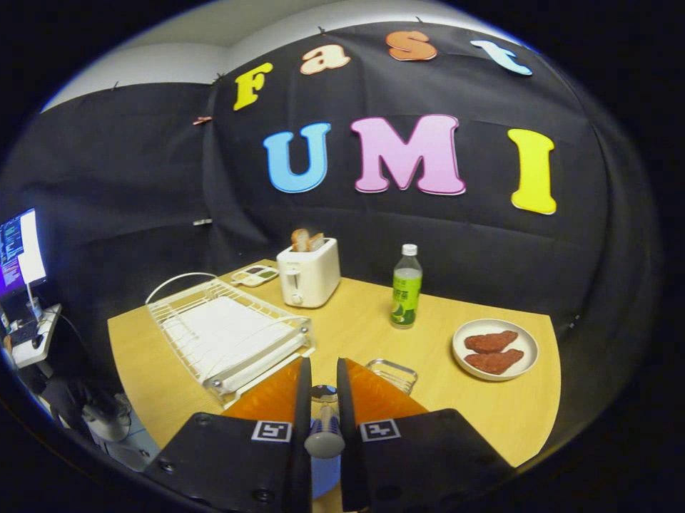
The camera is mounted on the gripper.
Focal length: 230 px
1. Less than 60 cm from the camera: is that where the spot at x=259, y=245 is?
No.
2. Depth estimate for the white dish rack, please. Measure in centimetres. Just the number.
49.1
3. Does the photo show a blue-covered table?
No.
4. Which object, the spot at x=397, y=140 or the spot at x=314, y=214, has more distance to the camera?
spot at x=314, y=214
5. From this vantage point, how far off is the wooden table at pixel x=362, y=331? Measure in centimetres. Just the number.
50.3
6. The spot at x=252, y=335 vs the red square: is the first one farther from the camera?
No red square in view.
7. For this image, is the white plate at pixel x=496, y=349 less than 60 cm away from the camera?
Yes.
